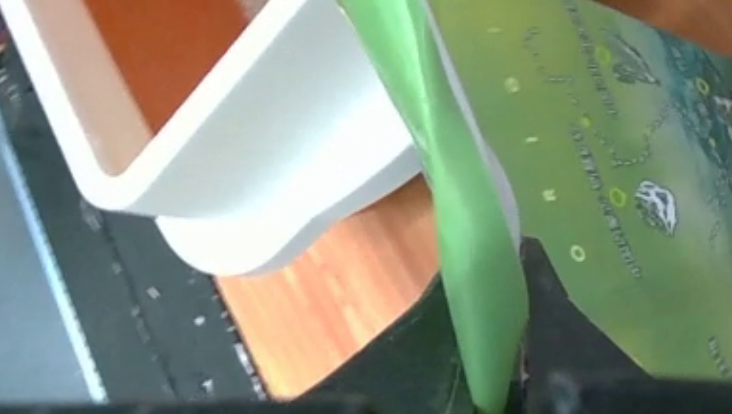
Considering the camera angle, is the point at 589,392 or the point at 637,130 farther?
the point at 637,130

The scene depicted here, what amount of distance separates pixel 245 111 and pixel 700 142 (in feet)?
0.546

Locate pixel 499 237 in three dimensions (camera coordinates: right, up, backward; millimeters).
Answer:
(16, -4, -99)

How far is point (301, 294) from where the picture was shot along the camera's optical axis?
49.2 cm

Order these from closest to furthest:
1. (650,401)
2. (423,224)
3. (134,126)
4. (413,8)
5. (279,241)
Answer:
(650,401) → (413,8) → (279,241) → (134,126) → (423,224)

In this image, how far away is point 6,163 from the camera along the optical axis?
2.219 feet

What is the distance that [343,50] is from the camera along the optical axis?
30.0 cm

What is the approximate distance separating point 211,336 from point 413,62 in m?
0.454

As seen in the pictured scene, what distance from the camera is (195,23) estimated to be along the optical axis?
49.2 cm

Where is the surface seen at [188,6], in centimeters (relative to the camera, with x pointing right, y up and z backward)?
(-10.3, 11.9, -49.9)

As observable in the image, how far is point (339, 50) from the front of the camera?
300 millimetres

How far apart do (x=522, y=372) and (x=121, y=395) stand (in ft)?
1.722

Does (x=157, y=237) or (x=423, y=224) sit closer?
(x=423, y=224)

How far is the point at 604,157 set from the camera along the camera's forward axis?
16.5 cm

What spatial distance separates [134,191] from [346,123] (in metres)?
0.082

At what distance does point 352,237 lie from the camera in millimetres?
472

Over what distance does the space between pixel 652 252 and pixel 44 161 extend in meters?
0.563

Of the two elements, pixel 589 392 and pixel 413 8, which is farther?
pixel 413 8

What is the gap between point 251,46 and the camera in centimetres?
28.7

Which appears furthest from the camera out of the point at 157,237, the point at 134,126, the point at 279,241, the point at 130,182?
the point at 157,237

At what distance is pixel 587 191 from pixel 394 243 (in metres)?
0.298

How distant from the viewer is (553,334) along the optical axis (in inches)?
3.77

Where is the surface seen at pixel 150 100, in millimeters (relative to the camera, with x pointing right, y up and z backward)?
(-99, 51, -403)
